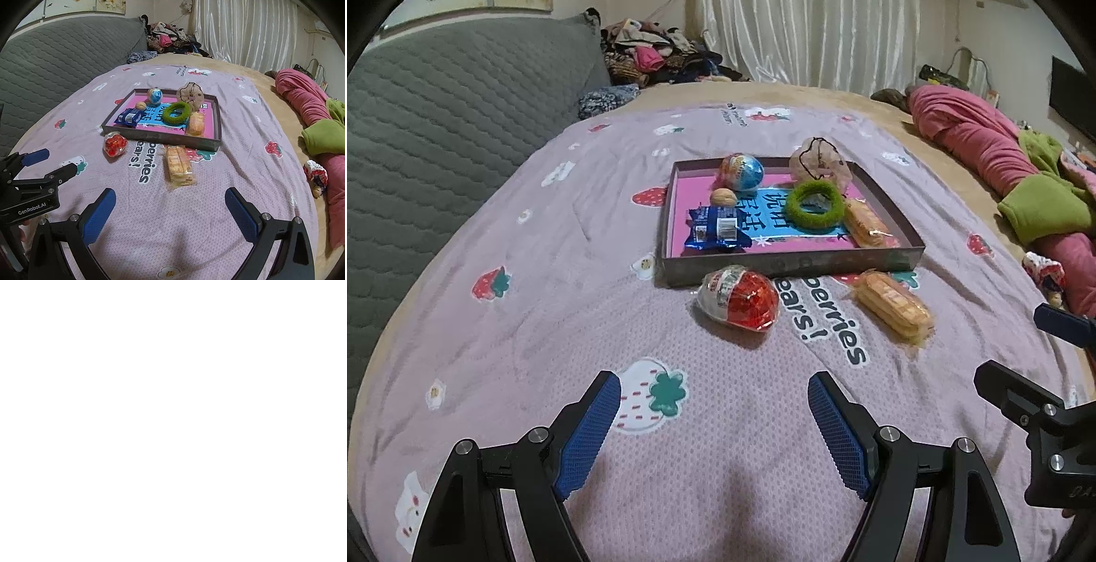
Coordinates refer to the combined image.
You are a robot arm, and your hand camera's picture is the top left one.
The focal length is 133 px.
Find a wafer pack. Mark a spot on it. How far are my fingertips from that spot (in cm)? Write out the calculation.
Where the fingertips would meet: at (172, 186), depth ≈ 12.9 cm
Wafer pack: at (180, 167), depth ≈ 22.5 cm
Forward = object depth - fingertip depth = 22.5 - 12.9 = 9.6 cm
Right of the fingertips ≈ 1.4 cm
Down from the fingertips ≈ -0.8 cm
Straight-line distance = √(forward² + right² + down²) = √(9.6² + 1.4² + (-0.8)²) = 9.7 cm
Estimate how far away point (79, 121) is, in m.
0.365
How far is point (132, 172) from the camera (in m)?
0.250
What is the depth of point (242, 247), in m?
0.146
